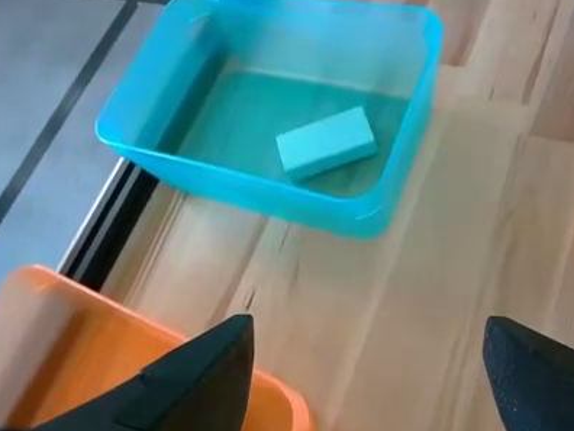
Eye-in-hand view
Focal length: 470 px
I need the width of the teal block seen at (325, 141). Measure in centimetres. About 3.3 cm
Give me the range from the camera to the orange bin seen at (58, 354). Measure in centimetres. About 30.1 cm
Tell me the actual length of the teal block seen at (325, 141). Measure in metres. About 0.061 m
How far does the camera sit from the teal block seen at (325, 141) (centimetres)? About 30.2 cm
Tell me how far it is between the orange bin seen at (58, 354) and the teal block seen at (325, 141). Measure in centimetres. About 22.0 cm
